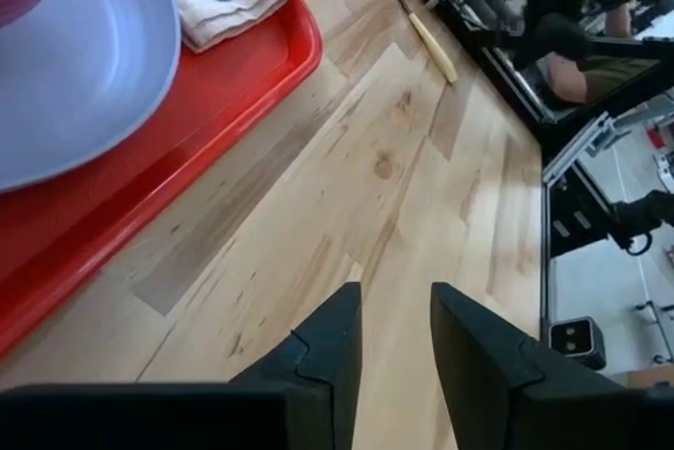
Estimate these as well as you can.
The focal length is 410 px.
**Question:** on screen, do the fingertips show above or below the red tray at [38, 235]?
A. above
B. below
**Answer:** B.

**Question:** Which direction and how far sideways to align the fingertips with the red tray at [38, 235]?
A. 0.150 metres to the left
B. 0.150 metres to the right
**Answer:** A.

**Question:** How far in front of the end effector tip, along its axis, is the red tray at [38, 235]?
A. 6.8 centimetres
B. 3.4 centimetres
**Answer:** A.

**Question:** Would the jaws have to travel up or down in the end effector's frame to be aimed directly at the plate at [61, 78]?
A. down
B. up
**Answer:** B.

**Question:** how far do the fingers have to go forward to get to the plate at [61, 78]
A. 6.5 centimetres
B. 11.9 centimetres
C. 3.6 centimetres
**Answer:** B.

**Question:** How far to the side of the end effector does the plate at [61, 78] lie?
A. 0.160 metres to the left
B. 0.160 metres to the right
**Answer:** A.

